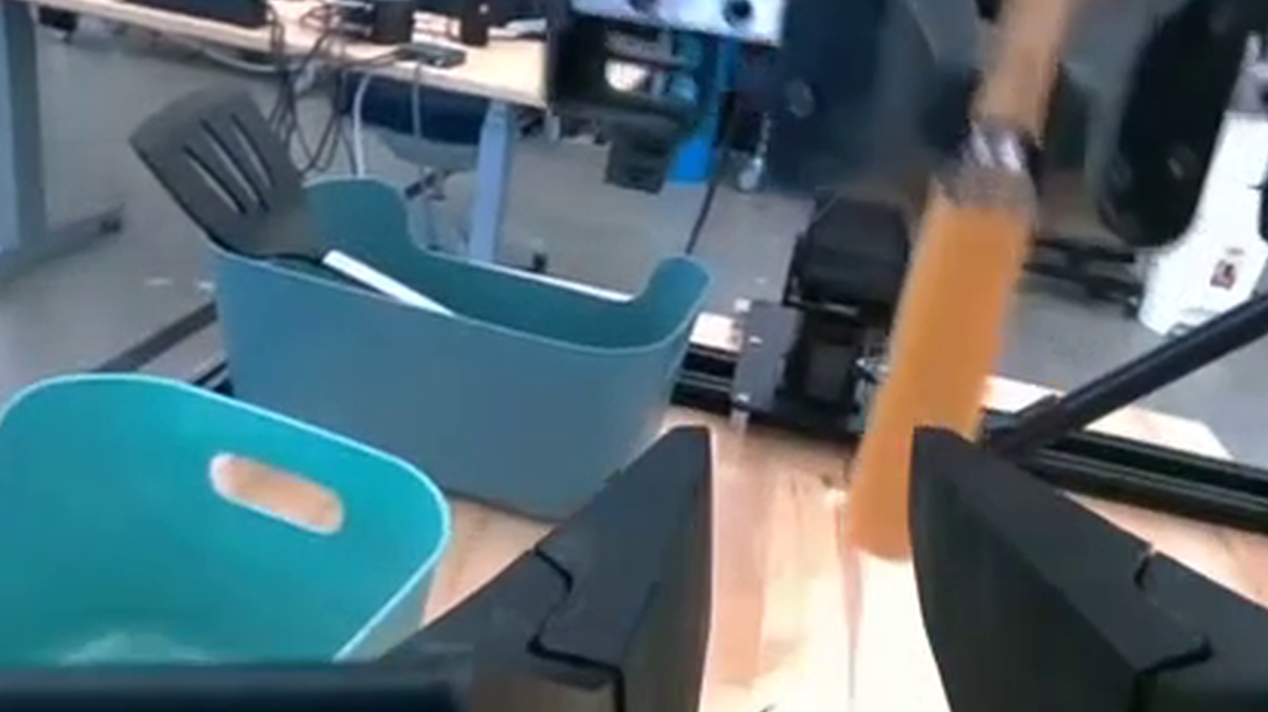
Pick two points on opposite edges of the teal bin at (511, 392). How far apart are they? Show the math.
True size: about 24.8 cm
Edge pixels: (218, 290), (668, 403)
Size in the image = sqrt((668 - 218)^2 + (403 - 290)^2) = 464 px
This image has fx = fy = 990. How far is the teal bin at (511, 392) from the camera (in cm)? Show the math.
Depth = focal length * true size / size in the image = 990 * 24.8 / 464 = 52.9 cm
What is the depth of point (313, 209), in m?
0.637
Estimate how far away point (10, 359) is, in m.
2.156
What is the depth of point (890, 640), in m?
0.517
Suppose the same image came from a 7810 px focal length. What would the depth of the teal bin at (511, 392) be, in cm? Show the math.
Depth = focal length * true size / size in the image = 7810 * 24.8 / 464 = 417.4 cm
